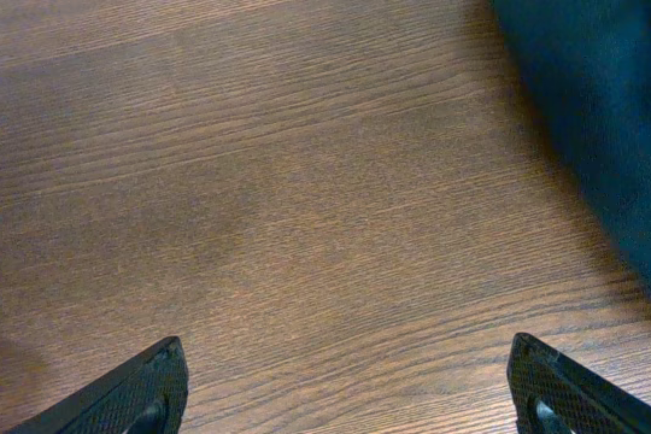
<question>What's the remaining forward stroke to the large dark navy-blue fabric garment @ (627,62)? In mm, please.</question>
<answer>193 mm ahead.</answer>
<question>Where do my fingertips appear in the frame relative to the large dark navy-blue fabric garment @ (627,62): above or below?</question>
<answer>The fingertips appear below the large dark navy-blue fabric garment @ (627,62) in the frame.</answer>
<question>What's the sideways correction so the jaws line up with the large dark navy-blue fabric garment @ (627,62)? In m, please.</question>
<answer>0.18 m right or so.</answer>
